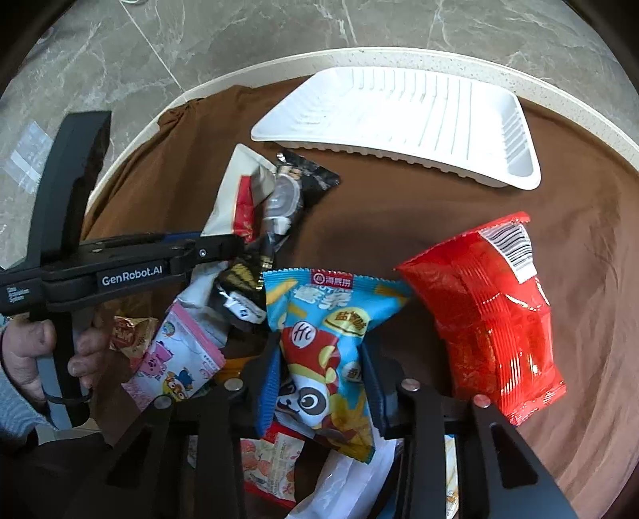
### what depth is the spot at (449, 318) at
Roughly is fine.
The camera is 10 cm from the spot at (449, 318).

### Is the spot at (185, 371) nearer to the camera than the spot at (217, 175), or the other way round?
The spot at (185, 371) is closer to the camera.

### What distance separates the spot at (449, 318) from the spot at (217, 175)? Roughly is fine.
Around 27 cm.

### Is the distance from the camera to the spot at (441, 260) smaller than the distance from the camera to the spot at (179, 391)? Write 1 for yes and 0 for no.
1

